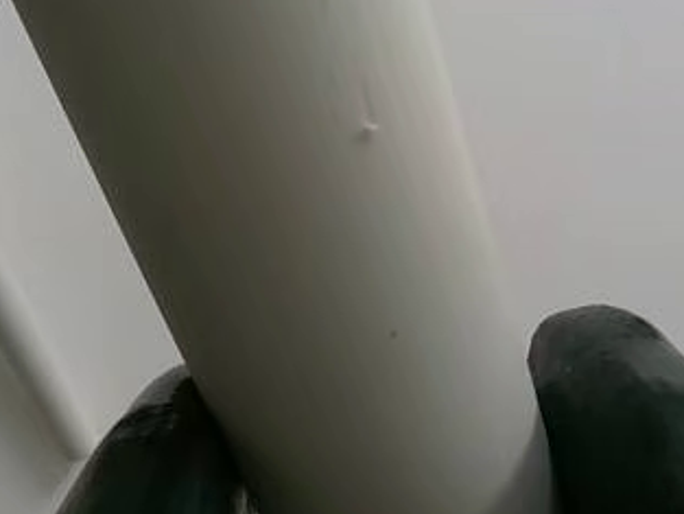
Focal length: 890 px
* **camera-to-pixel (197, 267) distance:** 6.9 cm
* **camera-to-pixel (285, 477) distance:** 7.6 cm
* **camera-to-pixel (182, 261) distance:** 6.9 cm
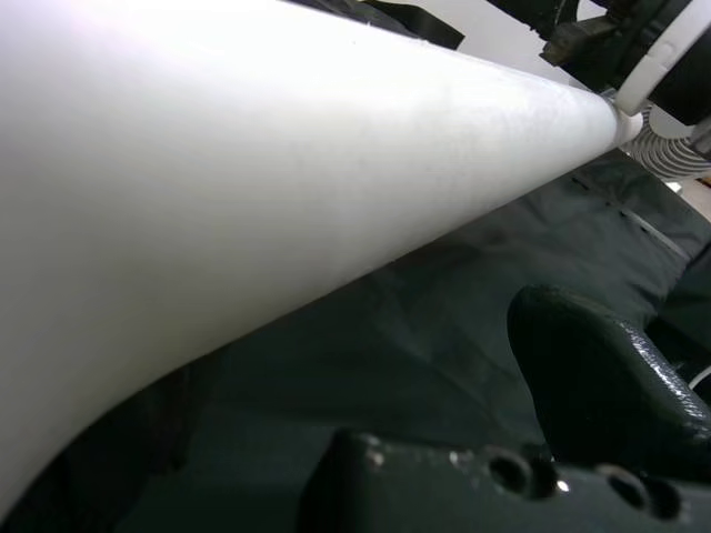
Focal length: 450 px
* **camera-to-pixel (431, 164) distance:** 8.9 cm
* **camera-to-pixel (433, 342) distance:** 20.9 cm
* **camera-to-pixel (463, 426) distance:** 17.9 cm
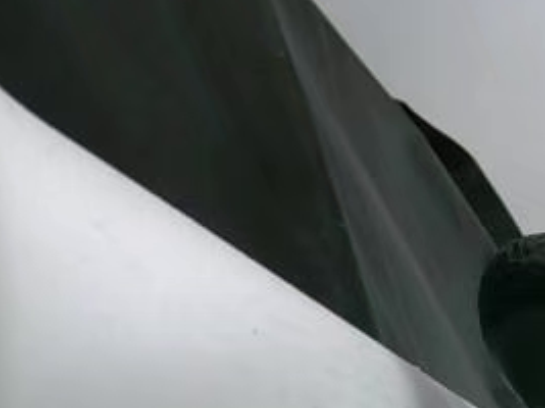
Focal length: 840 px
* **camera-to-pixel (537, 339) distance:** 8.8 cm
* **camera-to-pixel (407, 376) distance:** 9.3 cm
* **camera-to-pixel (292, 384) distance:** 7.3 cm
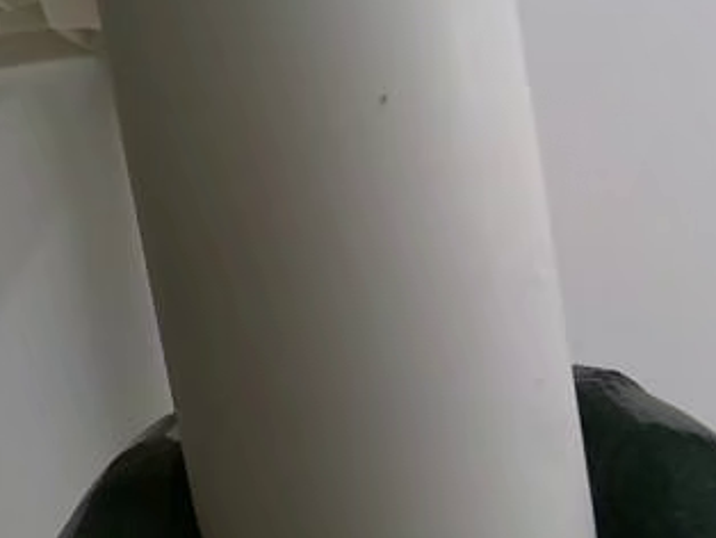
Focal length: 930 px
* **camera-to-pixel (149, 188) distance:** 6.7 cm
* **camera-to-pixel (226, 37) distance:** 6.2 cm
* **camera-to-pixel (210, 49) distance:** 6.3 cm
